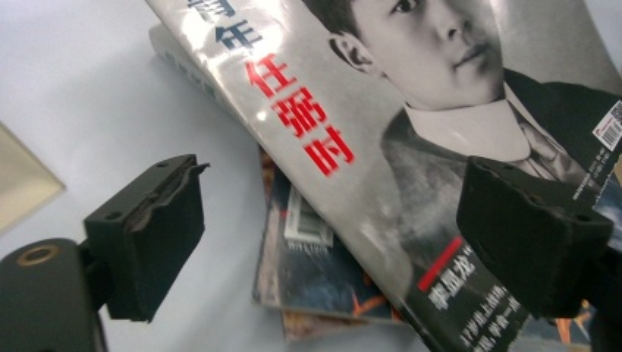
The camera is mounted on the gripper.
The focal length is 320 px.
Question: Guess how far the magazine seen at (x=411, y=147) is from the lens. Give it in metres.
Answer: 0.137 m.

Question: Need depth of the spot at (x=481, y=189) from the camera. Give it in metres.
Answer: 0.087 m.

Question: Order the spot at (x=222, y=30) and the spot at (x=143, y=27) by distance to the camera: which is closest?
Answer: The spot at (x=222, y=30).

